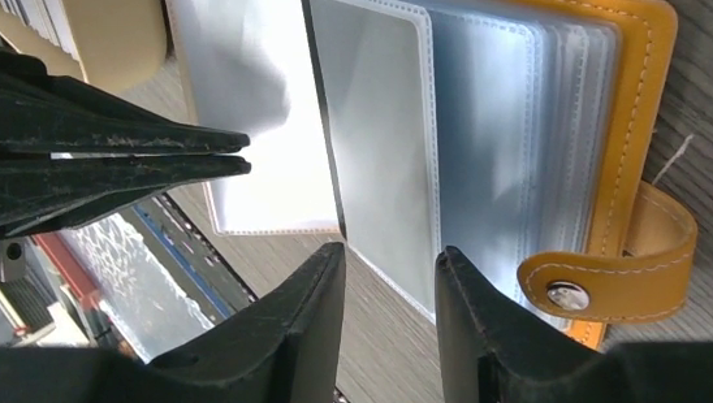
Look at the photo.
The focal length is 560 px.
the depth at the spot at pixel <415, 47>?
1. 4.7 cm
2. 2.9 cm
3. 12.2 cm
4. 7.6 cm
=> 3
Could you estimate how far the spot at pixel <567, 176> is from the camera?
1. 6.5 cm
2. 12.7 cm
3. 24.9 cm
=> 2
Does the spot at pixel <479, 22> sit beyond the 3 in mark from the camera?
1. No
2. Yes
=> 2
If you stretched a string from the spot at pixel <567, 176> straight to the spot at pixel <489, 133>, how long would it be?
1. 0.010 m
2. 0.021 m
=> 2
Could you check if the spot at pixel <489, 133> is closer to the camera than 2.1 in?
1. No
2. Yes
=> 1
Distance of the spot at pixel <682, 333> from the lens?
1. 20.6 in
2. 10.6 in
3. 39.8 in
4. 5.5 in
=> 4
